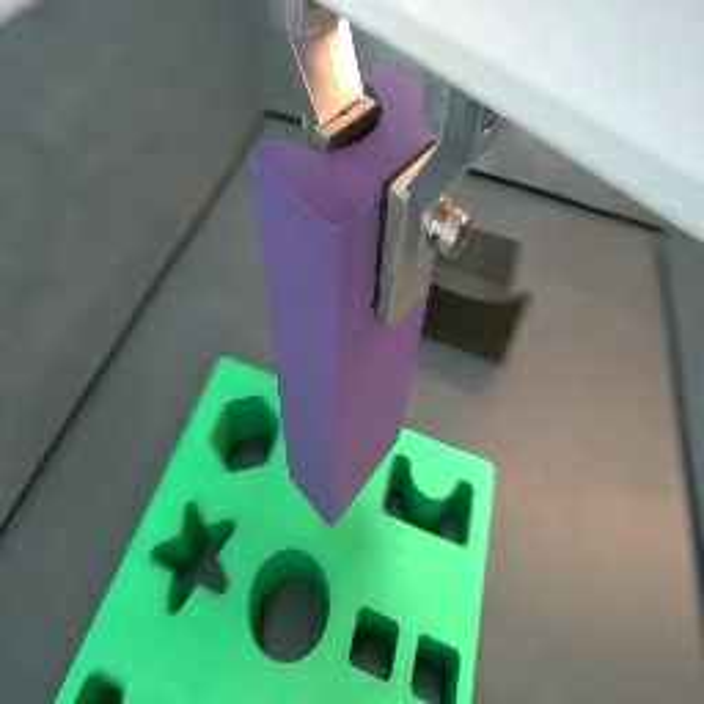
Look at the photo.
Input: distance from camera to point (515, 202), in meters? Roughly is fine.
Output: 0.55 m
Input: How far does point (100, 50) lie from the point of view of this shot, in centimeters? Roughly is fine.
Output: 39 cm
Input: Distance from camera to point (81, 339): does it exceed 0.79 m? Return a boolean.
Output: false
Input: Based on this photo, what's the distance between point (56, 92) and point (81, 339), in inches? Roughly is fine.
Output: 6 in
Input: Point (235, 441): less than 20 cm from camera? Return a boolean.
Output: false
